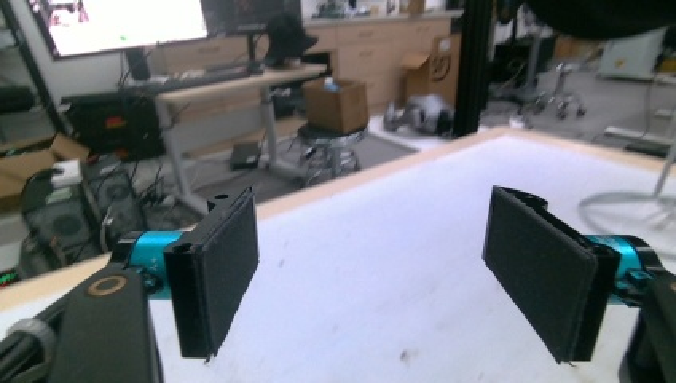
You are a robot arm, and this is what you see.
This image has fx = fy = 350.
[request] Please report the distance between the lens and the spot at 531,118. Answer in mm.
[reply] 2904mm
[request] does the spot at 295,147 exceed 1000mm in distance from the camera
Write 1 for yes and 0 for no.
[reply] 1
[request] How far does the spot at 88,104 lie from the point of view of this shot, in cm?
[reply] 227.0cm
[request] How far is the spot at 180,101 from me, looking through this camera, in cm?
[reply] 127.6cm
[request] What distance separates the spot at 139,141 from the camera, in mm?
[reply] 2482mm
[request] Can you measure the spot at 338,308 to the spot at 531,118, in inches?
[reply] 124.3in
